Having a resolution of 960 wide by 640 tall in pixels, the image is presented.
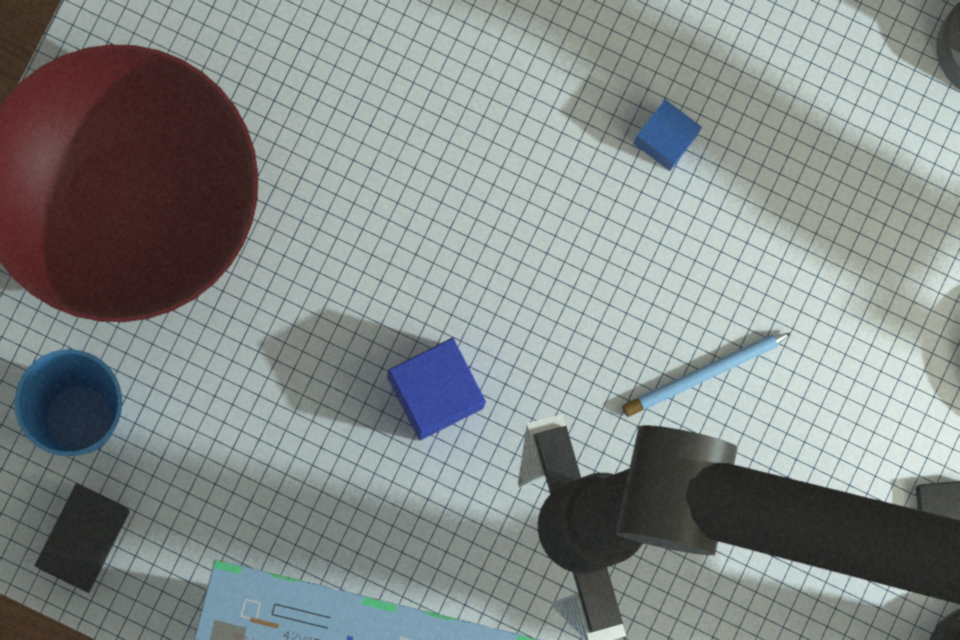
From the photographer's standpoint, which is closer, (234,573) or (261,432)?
(234,573)

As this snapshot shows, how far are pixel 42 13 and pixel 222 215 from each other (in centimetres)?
76.2

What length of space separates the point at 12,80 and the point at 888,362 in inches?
39.48

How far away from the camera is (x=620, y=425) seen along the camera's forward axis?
2.48m

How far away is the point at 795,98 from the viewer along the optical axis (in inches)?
99.19

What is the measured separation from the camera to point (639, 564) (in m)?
2.47

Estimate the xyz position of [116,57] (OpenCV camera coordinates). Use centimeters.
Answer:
(-25.3, -18.3, 244.3)

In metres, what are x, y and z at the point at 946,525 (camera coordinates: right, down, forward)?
(0.260, 0.115, 1.960)

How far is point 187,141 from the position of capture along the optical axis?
2.48 metres

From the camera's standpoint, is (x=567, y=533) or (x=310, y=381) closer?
(x=567, y=533)

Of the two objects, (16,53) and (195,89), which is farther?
(16,53)

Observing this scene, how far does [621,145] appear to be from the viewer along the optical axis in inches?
98.80

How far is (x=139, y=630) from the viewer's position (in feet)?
8.04

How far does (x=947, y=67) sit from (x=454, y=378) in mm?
421

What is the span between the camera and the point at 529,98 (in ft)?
8.24

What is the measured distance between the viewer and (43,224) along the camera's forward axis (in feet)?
8.11

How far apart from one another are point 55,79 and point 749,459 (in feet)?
1.82
